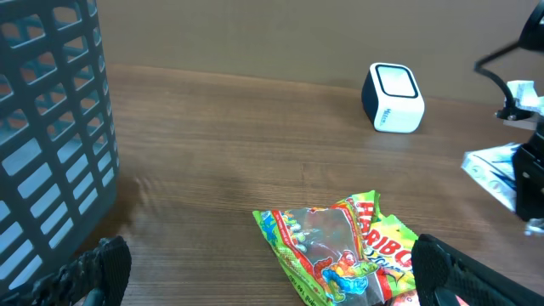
Relative to the camera, the spot at column 145, row 210 sits at a depth of 32.1 centimetres.
Relative to the camera, the spot at column 204, row 133 sits at a depth of 44.5 centimetres.
Relative to the camera, the spot at column 297, row 225 sits at a depth of 28.9 centimetres.
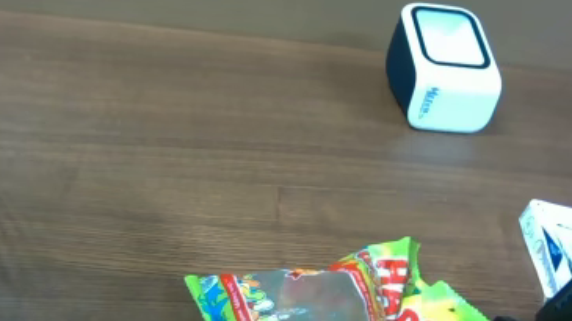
Relative to the camera, the spot at column 224, row 165 sits at a depth of 43.3 centimetres.
Relative to the camera, the spot at column 351, row 83 sits at a depth of 58.6 centimetres.
Relative to the camera, the spot at column 345, row 266 sits at a depth of 32.2 centimetres.
